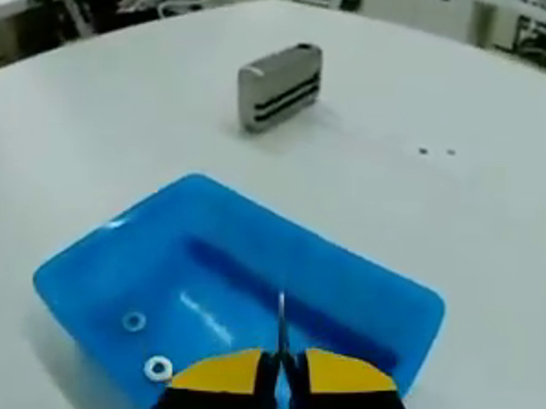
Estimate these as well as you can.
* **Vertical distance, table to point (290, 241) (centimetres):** 4.5
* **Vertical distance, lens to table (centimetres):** 19.2
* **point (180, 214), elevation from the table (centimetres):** 3.5
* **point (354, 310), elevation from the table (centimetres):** 2.4
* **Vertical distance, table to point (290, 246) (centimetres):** 4.2
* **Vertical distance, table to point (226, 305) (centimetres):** 0.0
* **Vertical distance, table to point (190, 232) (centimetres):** 1.8
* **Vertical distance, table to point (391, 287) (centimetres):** 4.9
